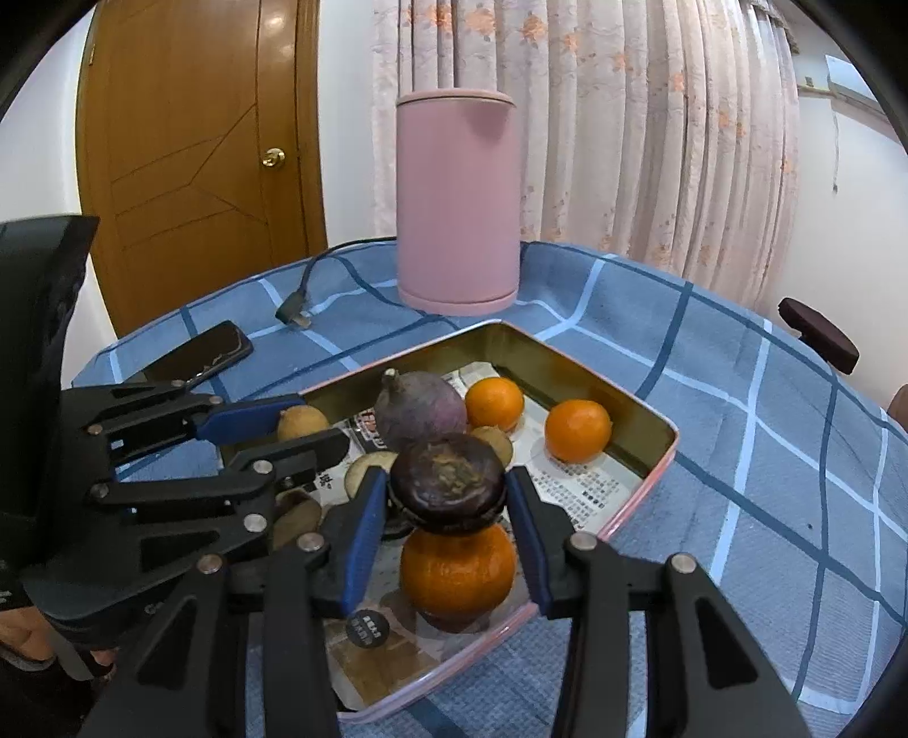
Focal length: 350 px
The span of the dark round fruit near 449,480 from edge to edge is 3.8 centimeters.
Measured from the camera, the closer of the tall pink cylinder container and the dark round fruit near 449,480 is the dark round fruit.
